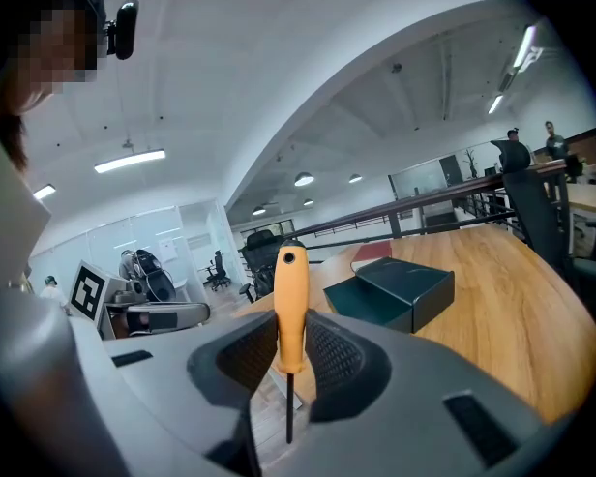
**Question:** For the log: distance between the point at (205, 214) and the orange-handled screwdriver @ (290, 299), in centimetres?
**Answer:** 465.1 centimetres.

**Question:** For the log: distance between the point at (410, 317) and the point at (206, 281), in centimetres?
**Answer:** 524.1 centimetres.

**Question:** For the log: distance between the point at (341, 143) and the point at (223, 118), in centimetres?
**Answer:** 361.3 centimetres.

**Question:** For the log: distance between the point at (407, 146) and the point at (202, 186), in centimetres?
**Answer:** 641.3 centimetres.

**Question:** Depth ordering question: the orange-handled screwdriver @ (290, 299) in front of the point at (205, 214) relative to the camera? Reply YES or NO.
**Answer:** YES.

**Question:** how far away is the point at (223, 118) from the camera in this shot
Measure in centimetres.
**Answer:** 207.4 centimetres.

